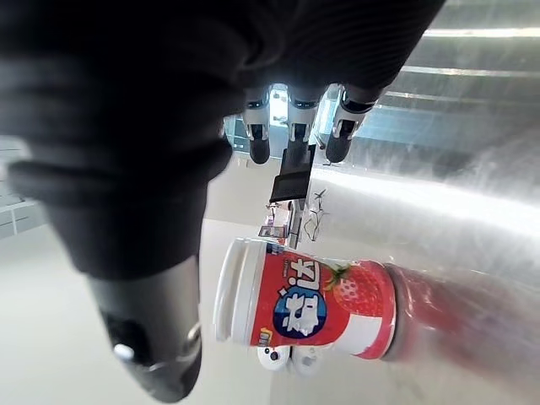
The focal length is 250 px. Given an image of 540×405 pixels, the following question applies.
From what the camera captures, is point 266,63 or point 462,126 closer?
point 266,63

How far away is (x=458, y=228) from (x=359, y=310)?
0.239 ft

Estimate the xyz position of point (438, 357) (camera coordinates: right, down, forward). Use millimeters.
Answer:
(96, 79, 139)

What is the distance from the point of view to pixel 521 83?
0.121 metres

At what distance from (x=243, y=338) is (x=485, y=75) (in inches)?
7.75

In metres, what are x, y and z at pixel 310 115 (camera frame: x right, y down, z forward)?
(0.029, -0.060, 0.158)

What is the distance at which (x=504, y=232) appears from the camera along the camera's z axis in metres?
0.118

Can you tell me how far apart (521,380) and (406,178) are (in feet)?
0.450

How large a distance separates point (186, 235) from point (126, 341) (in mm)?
33

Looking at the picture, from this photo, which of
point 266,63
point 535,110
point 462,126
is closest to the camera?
point 266,63

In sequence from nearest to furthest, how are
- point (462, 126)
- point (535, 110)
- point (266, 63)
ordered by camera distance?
point (266, 63) < point (535, 110) < point (462, 126)

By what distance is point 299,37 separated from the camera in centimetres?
7.2

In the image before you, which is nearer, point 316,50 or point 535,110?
point 316,50

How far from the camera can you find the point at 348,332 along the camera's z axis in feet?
0.448

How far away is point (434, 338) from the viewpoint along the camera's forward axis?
14.3 centimetres

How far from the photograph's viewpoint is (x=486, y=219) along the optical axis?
12.8 cm

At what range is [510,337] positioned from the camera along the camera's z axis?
106 mm

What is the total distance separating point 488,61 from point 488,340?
14.9cm

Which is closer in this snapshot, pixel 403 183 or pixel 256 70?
pixel 256 70

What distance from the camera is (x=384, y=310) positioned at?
0.457ft

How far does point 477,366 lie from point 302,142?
0.153m

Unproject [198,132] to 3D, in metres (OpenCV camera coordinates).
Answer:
(-0.013, -0.017, 0.053)

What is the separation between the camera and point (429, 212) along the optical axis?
0.168 metres
